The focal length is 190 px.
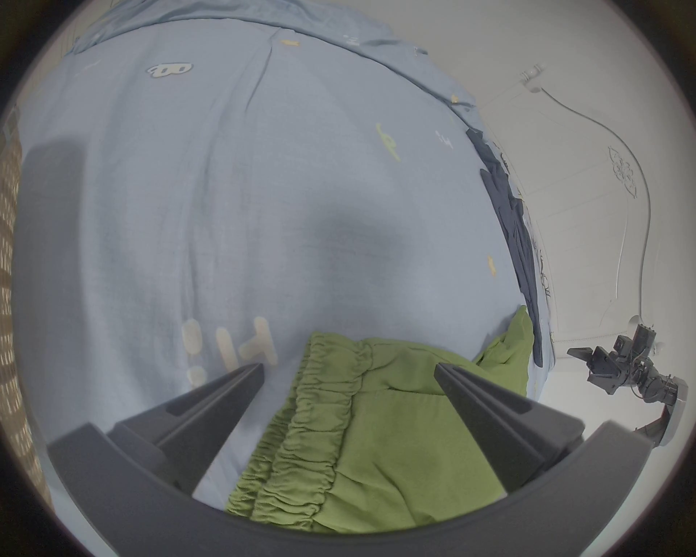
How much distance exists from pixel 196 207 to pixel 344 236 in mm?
86

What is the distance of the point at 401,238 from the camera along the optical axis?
0.143 meters

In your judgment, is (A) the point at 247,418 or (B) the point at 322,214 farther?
(B) the point at 322,214

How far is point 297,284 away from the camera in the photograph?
0.313 feet

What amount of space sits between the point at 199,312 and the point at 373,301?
3.74 inches

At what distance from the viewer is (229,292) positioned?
0.078 meters

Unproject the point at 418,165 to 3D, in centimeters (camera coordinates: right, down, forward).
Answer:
(8.3, -13.2, 19.1)

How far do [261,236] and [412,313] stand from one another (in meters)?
0.111

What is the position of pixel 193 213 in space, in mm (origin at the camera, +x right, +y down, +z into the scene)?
(-78, -33, 75)

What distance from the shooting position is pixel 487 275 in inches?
8.78

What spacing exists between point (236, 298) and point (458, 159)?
40.7 cm

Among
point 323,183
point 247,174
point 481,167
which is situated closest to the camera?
point 247,174

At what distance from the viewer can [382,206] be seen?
0.462ft

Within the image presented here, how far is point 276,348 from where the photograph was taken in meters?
0.083

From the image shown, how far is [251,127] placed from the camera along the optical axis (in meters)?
0.099

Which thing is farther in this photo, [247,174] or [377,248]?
[377,248]

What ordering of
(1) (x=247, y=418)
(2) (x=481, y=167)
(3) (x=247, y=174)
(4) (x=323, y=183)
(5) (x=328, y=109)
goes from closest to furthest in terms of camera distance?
(1) (x=247, y=418) → (3) (x=247, y=174) → (4) (x=323, y=183) → (5) (x=328, y=109) → (2) (x=481, y=167)

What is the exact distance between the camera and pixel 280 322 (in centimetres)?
8.7

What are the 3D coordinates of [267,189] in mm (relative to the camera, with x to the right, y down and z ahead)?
(-46, -51, 98)

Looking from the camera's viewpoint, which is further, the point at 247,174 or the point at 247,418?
the point at 247,174

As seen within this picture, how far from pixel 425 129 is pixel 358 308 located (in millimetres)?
317

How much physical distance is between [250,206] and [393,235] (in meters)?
0.101

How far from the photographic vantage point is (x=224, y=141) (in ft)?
0.291
